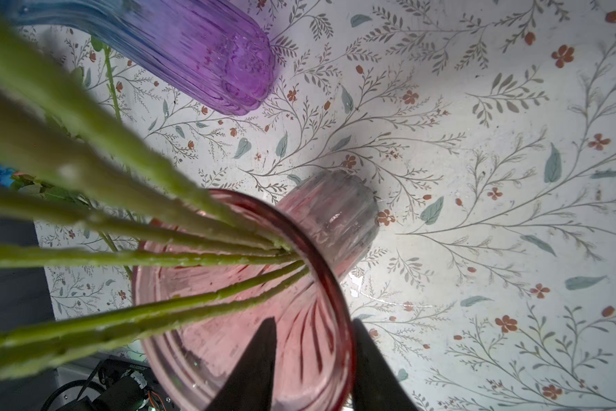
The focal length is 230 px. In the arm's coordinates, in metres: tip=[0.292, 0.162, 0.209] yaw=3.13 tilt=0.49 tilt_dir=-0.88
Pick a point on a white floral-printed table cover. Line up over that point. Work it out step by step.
White floral-printed table cover: pixel (482, 106)
Going straight down, the gripper lands at: (363, 227)
Gap right in the image ≈ 0.117 m
Gap up in the image ≈ 0.123 m
Image right, in the arm's axes = (cos(yaw), sin(yaw)) = (cos(3.13), sin(3.13)) = (-1.000, 0.012)
Image up, in the arm's axes = (-sin(yaw), cos(yaw)) = (-0.012, -1.000)
Move = gap right × image right + gap up × image up = 0.117 × (-1.000, 0.012) + 0.123 × (-0.012, -1.000) = (-0.118, -0.122) m
Target = tip + move = (0.292, 0.162) + (-0.118, -0.122) = (0.174, 0.040) m
Length of the move = √((-0.118)² + (-0.122)²) = 0.170 m
Lined up already (within 0.02 m)? 0.170 ≥ 0.02, so no
